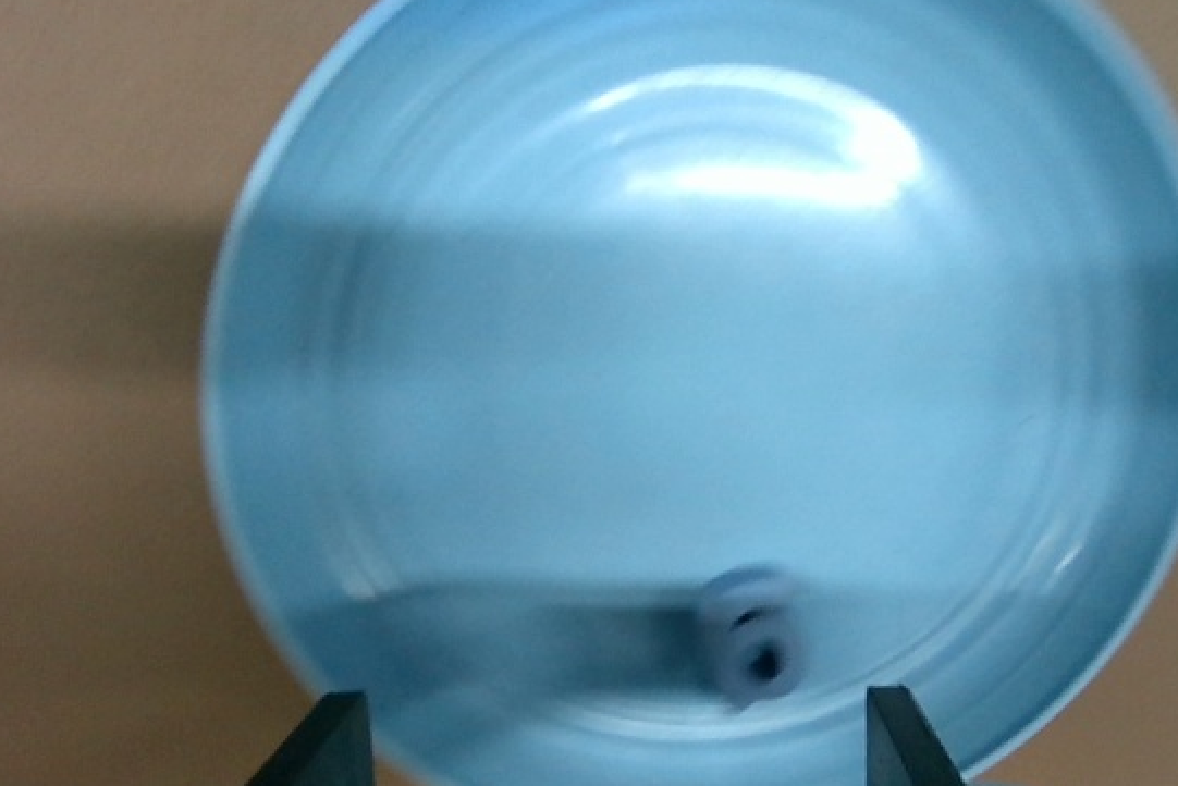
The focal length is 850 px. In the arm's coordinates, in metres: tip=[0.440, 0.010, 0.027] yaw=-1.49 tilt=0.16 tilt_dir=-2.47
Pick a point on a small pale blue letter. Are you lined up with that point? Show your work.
Small pale blue letter: pixel (745, 641)
Going straight down, the gripper lands at: (615, 623)
Offset right in the picture ≈ 0.029 m
Offset up in the picture ≈ -0.002 m
Picture right, in the arm's axes = (cos(yaw), sin(yaw)) = (cos(-1.49), sin(-1.49)) = (0.081, -0.997)
Picture up, in the arm's axes = (-sin(yaw), cos(yaw)) = (0.997, 0.081)
Move = offset right * picture right + offset up * picture up = 0.029 * (0.081, -0.997) + (-0.002) * (0.997, 0.081) = (0.000, -0.029) m
Target = tip + move = (0.440, 0.010) + (0.000, -0.029) = (0.440, -0.019) m
Length of the move = sqrt(0.000^2 + (-0.029)^2) = 0.029 m
Lined up (within 0.02 m)? 0.029 >= 0.02, so no
